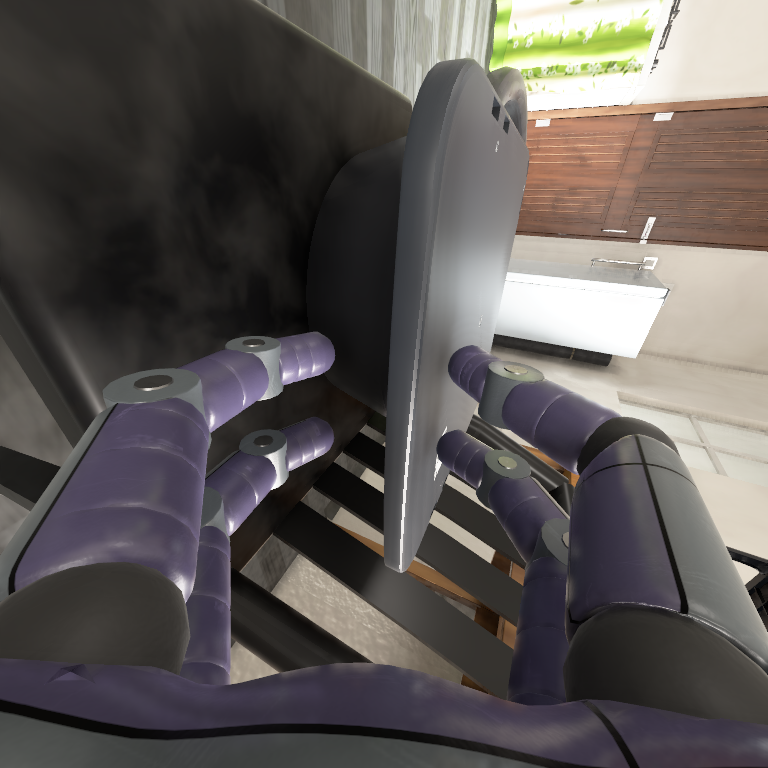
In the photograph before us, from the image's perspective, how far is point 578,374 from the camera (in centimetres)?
239.7

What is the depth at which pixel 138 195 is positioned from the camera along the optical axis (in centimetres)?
13.7

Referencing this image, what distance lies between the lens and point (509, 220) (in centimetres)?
24.3

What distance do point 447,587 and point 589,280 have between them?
6.817ft

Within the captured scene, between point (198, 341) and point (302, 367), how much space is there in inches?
3.47

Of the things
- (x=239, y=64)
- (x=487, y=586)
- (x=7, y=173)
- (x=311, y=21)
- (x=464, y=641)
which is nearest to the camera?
(x=7, y=173)

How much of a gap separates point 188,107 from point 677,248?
10.389ft

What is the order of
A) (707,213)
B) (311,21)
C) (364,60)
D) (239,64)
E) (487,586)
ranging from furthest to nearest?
(707,213), (364,60), (311,21), (487,586), (239,64)

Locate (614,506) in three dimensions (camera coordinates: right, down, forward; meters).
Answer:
(0.041, 0.022, 0.057)

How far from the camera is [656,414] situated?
2.11 meters

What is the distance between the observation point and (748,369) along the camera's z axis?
7.995ft

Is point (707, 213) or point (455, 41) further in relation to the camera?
point (707, 213)

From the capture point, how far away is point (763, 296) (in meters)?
2.21

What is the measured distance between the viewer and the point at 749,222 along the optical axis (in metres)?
2.07

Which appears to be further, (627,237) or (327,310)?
(627,237)

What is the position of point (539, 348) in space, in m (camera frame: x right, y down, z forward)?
(1.239, -0.283, 2.551)

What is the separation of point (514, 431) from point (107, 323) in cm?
17.1

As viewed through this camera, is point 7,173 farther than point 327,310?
No

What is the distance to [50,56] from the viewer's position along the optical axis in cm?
10.5

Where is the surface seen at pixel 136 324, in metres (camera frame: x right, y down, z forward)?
(-0.114, -0.027, 0.148)

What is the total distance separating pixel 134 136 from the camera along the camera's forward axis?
0.428 feet

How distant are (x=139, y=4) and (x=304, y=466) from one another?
29.4 cm

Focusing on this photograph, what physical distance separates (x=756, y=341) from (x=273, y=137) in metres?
3.52
